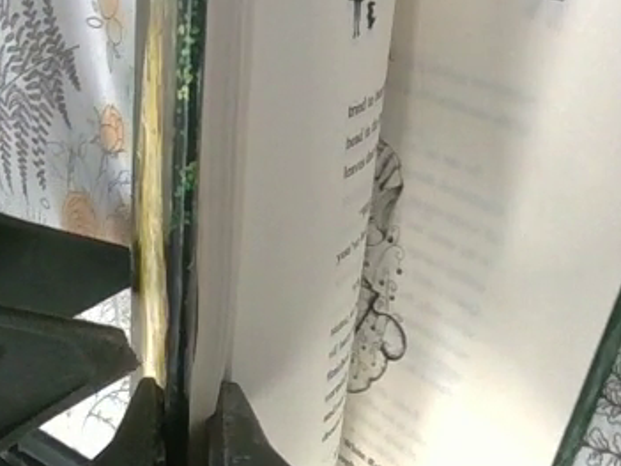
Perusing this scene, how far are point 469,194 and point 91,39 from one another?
0.16 meters

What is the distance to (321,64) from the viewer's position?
13.6 centimetres

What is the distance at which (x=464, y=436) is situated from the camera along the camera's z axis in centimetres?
18.3

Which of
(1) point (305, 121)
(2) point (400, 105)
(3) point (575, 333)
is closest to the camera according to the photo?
(1) point (305, 121)

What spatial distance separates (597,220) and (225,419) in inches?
3.12

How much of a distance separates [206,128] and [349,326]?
91 mm

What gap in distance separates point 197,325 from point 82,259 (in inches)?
6.75

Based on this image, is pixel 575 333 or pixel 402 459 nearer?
pixel 575 333

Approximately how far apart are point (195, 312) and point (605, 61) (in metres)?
0.09

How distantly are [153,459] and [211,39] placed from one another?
0.06 m

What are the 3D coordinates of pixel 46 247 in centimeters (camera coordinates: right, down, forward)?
(-9.4, 0.5, 26.3)

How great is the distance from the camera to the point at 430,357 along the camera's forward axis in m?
0.19

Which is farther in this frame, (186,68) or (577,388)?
(577,388)

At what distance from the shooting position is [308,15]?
12.8cm

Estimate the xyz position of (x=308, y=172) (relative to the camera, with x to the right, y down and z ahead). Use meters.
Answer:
(-0.001, -0.011, 0.142)

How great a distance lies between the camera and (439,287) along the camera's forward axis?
0.18 m

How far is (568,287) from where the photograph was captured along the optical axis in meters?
0.16

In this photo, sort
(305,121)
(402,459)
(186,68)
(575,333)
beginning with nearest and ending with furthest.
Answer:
(186,68)
(305,121)
(575,333)
(402,459)

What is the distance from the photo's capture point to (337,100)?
0.474ft

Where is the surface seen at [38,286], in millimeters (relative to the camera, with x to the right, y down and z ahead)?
(-99, 19, 266)

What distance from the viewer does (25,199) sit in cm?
34.7

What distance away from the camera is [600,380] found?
0.15 meters
